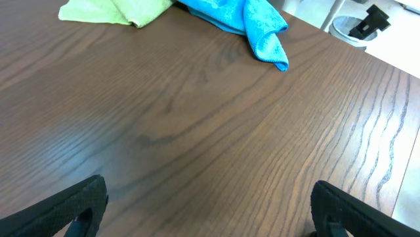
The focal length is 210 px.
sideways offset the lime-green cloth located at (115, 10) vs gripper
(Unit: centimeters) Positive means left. 17.1
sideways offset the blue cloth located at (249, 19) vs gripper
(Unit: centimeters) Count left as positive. -6.5
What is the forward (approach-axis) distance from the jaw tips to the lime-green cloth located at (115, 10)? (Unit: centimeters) 35.6
